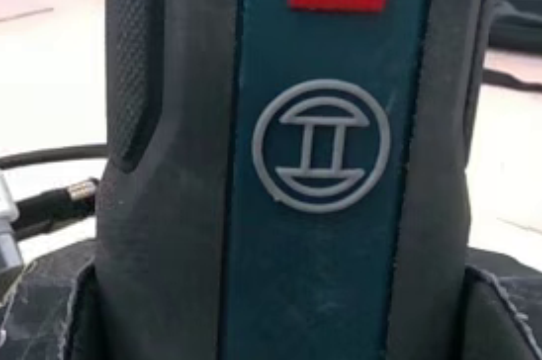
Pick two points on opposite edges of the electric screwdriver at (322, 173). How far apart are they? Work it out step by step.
Physical size ≈ 3.3 cm
Opposite edges: (108, 167), (464, 178)
Size in the image = √((464 − 108)² + (178 − 167)²) = 356 px
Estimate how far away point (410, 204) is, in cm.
6.9
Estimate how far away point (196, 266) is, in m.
0.069
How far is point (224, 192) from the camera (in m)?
0.067
